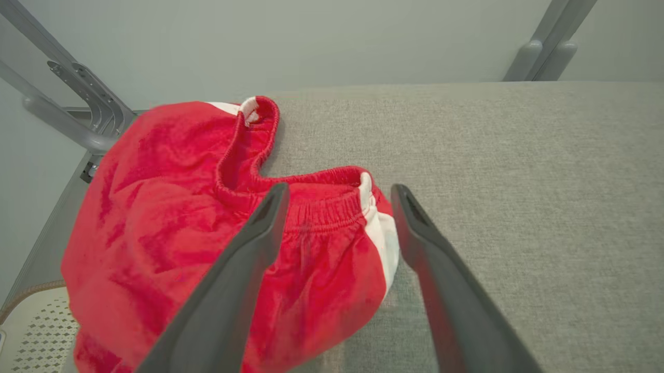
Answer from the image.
[INFO] which farther the garment near <171, 206> vs pixel <148, 307>: the garment near <171, 206>
[INFO] which farther pixel <434, 299> vs pixel <530, 310>: pixel <530, 310>
[INFO] which farther pixel <86, 76> vs pixel <217, 147>: pixel <86, 76>
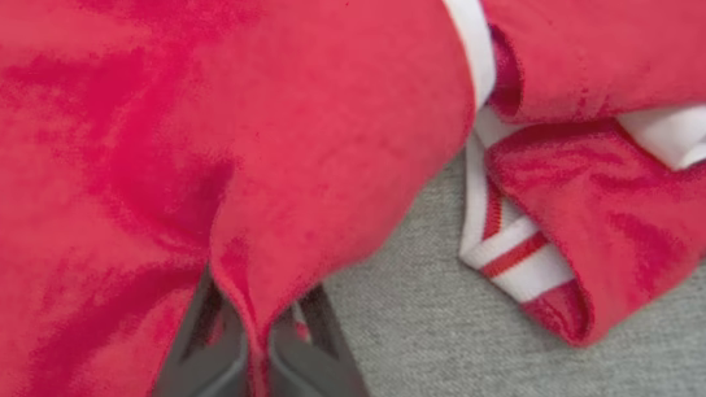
[INFO] which farther pixel <548, 306> vs pixel <146, 65>: pixel <548, 306>
[INFO] which farther pixel <613, 173> vs pixel <81, 88>: pixel <613, 173>
[INFO] which farther pixel <421, 127> vs pixel <688, 148>: pixel <688, 148>
